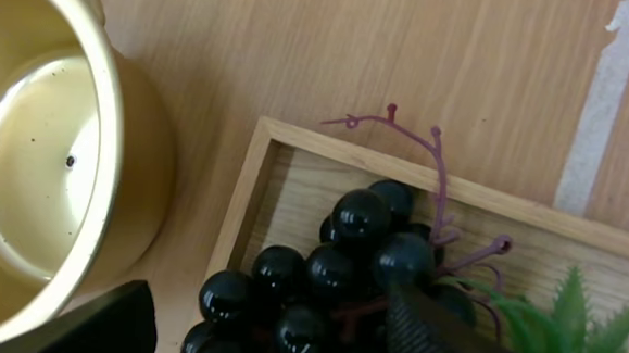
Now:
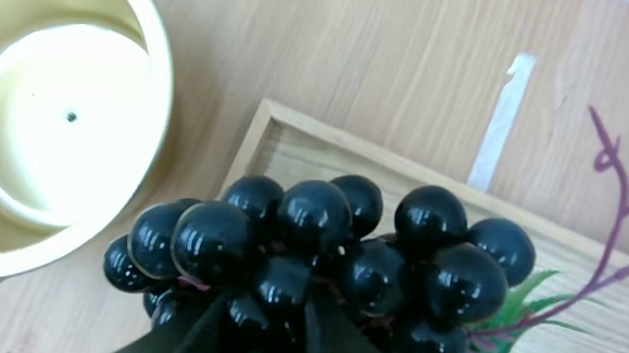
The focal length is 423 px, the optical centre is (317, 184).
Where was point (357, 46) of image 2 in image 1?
[382, 28]
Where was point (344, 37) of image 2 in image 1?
[364, 19]
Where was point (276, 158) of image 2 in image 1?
[287, 188]
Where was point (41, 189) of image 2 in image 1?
[47, 244]
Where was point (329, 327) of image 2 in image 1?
on the gripper
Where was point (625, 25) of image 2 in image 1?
out of view
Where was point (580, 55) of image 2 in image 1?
out of view
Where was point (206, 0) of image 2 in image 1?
[197, 4]
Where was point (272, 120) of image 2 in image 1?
[274, 142]
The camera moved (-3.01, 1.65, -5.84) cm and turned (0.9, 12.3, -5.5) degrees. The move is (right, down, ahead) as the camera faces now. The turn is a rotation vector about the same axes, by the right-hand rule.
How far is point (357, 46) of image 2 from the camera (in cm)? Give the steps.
Same point in image 1: (382, 28)
Lens distortion: small
With the camera's turn undone = (382, 28) rotated by (-0.9, -12.3, 5.5) degrees = (305, 40)
Disparity in x = 305 − 357 = -52 px
Pixels from centre = 305 − 317 = -12 px
Depth = (focal length × move right − pixels from centre × move ahead) / disparity = (423 × (-3.01) − (-12) × (-5.84)) / (-52) = (-1273.23 − 70.08) / (-52) = -1343.31 / (-52) = 25.8 cm
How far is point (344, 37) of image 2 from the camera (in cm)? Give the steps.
Same point in image 1: (364, 19)
Lens distortion: small
With the camera's turn undone = (364, 19) rotated by (-0.9, -12.3, 5.5) degrees = (288, 28)
Disparity in x = 288 − 344 = -56 px
Pixels from centre = 288 − 317 = -29 px
Depth = (focal length × move right − pixels from centre × move ahead) / disparity = (423 × (-3.01) − (-29) × (-5.84)) / (-56) = (-1273.23 − 169.36) / (-56) = -1442.59 / (-56) = 25.8 cm
